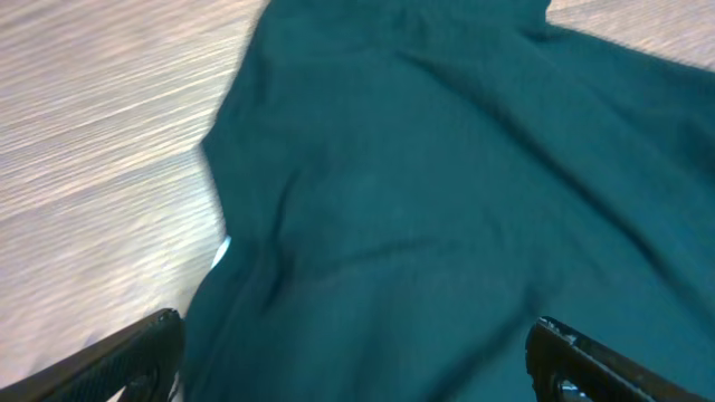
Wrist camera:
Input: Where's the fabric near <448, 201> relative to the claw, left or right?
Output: Right.
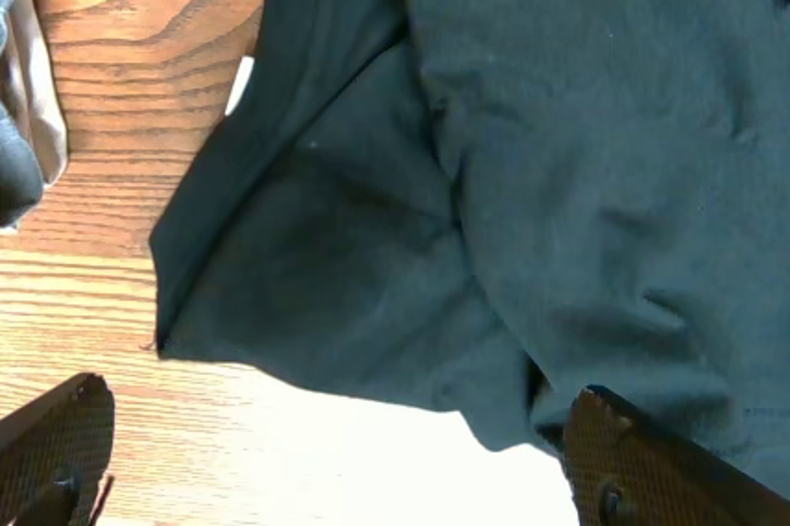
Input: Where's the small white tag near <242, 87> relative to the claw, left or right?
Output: Left.
